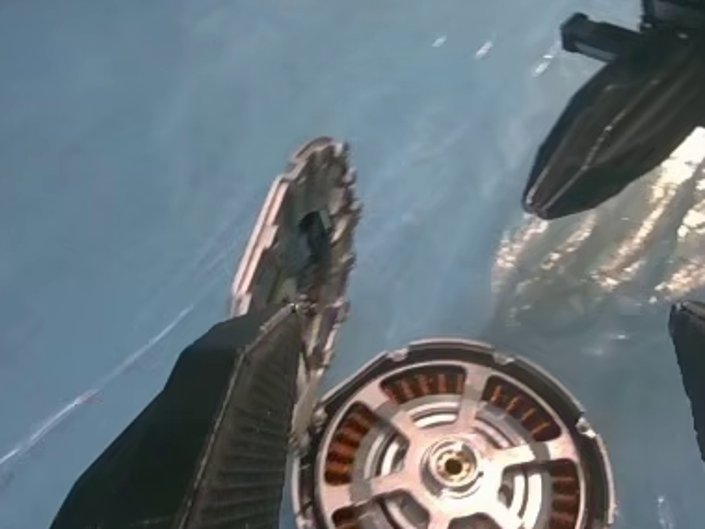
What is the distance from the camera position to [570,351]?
28.3cm

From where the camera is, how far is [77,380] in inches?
10.83

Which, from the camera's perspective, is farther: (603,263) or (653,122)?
(603,263)

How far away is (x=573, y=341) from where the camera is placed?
28.6 centimetres

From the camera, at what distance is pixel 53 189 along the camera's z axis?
345 mm

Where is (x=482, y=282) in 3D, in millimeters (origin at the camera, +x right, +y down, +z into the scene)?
(56, 8, 307)

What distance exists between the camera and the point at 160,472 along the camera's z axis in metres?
0.069

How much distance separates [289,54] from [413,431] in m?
0.265

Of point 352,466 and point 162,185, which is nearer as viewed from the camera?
point 352,466

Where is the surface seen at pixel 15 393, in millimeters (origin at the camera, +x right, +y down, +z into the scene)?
(-122, 47, 273)

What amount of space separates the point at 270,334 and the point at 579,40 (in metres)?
0.198

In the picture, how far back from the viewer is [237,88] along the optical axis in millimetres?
396

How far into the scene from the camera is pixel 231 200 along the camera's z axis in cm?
34.1

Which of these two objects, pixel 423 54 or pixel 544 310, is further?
pixel 423 54

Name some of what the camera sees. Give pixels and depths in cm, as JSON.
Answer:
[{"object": "spoked rotor", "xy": [449, 462], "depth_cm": 21.2}]

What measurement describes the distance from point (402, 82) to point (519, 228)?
0.120 m

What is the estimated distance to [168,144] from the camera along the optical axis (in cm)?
36.7
